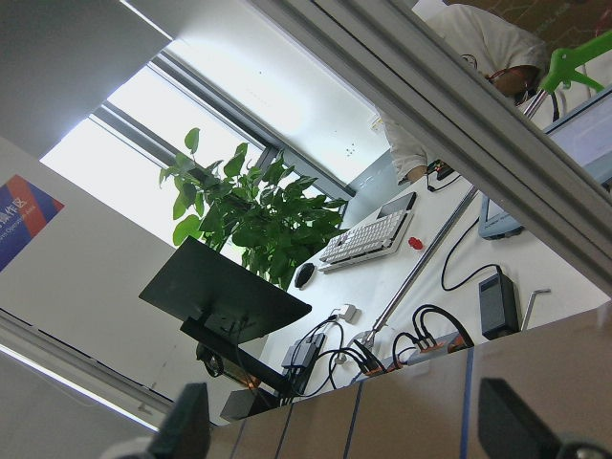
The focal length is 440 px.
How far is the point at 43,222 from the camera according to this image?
94.83 inches

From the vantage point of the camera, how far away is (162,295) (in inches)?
46.56

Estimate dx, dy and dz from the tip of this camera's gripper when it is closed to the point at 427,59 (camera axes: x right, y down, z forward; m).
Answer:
(0.074, -0.179, 0.158)

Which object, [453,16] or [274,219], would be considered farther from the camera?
[274,219]

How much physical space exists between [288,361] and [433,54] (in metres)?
1.05

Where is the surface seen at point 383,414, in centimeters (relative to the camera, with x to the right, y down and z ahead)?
(11.4, 27.8, 66.8)

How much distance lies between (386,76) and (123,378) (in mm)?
1169

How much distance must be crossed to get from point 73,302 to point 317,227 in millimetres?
1551

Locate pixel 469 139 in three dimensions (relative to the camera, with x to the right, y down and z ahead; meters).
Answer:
(0.126, -0.071, 0.348)

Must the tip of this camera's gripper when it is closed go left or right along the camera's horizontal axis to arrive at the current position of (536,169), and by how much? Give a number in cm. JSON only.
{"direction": "right", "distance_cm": 17.0}

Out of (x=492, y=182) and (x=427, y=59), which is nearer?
(x=427, y=59)

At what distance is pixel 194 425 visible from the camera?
0.13 meters

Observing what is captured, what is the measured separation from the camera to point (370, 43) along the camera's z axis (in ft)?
1.04

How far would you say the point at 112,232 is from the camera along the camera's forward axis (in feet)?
8.53

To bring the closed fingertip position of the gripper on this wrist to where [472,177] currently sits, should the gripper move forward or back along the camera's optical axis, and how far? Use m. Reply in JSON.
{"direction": "forward", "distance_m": 0.212}

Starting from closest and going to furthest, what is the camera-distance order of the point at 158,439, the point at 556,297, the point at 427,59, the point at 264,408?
the point at 158,439 < the point at 427,59 < the point at 556,297 < the point at 264,408

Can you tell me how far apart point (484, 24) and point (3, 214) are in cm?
239.7

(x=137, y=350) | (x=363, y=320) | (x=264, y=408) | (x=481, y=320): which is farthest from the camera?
(x=137, y=350)

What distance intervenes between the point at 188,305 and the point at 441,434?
0.78 metres

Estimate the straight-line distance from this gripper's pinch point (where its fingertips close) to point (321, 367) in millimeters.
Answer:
970

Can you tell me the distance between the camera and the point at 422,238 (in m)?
1.05

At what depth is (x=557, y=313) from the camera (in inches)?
23.94

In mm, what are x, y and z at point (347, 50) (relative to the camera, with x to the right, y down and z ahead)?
(29, -132, 327)

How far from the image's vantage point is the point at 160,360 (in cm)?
239.4

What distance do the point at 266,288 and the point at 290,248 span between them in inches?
79.64

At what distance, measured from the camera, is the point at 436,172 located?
3.936 ft

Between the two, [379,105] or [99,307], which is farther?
[99,307]
